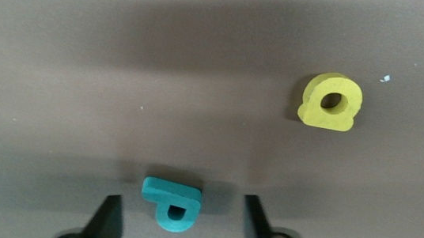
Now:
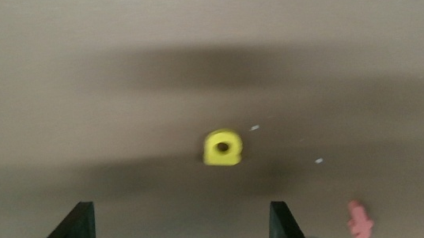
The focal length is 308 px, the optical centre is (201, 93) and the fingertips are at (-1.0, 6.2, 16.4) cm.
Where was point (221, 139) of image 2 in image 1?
[333, 88]
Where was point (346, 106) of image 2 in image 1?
out of view
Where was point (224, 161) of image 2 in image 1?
[333, 123]
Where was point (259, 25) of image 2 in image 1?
out of view
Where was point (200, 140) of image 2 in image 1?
[298, 85]
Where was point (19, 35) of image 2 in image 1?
out of view
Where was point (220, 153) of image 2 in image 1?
[328, 110]
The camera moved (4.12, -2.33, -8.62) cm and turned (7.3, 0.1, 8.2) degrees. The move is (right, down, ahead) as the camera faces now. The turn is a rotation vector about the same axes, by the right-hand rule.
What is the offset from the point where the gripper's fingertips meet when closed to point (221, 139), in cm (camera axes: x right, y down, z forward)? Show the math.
Match in image 1: (333, 88)
Lens distortion: small
Without the rotation = (333, 88) rotated by (-7.3, -0.1, -8.2) degrees = (333, 108)
Shift in x = 333 − 221 = 112 px
Pixels from centre = 333 − 201 = 132 px
Depth = (focal length × move right − pixels from centre × move ahead) / shift = (308 × 4.12 − 132 × (-8.62)) / 112 = (1268.96 − (-1137.84)) / 112 = 2406.8 / 112 = 21.5 cm
Right of the camera = (x − centre x) × depth / focal length = (221 − 201) × 21.5 / 308 = 1.4 cm
Down from the camera = (y − centre y) × depth / focal length = (139 − 93) × 21.5 / 308 = 3.2 cm
From the fingertips = (right, down, depth) − fingertips = (1.4, 3.2, 21.5) − (-1.0, 6.2, 16.4) = (2.4, -3.0, 5.1) cm
Between the fingers? no
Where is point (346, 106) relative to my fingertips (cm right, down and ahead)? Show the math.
Match in image 1: out of view, so can't triangulate
Estimated depth ≈ 22.2 cm
Right of the camera ≈ 10.6 cm
Down from the camera ≈ 0.9 cm
From the fingertips = (right, down, depth) − fingertips = (10.6, 0.9, 22.2) − (-1.0, 6.2, 16.4) = (11.6, -5.3, 5.8) cm
Between the fingers? no
